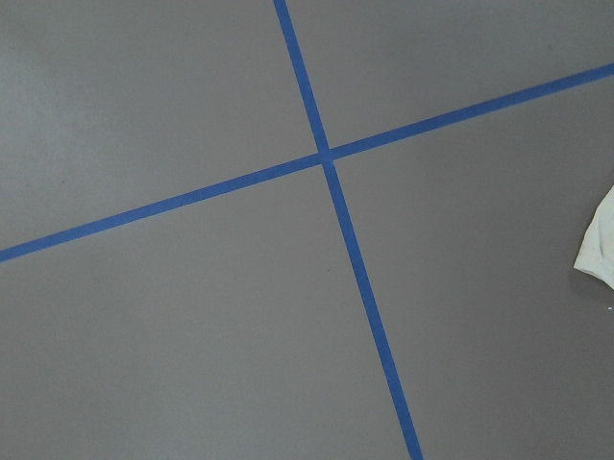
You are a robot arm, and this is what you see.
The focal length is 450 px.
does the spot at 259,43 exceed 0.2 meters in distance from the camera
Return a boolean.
True

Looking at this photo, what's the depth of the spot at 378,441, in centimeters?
35.9

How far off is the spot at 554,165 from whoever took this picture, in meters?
0.367

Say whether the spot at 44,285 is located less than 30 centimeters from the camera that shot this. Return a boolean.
False

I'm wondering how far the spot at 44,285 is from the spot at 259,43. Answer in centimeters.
28.2

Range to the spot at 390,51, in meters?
0.384

